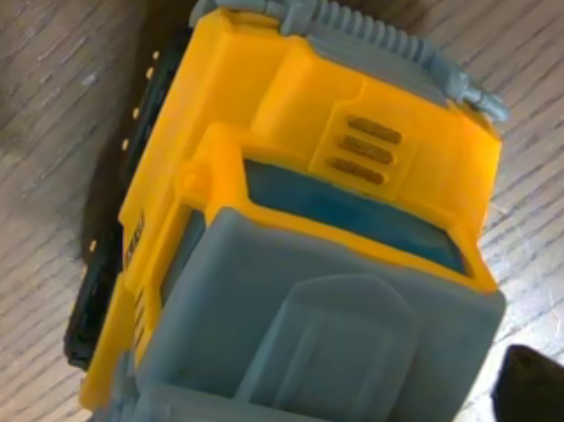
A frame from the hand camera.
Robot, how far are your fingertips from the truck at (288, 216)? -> about 4.3 centimetres
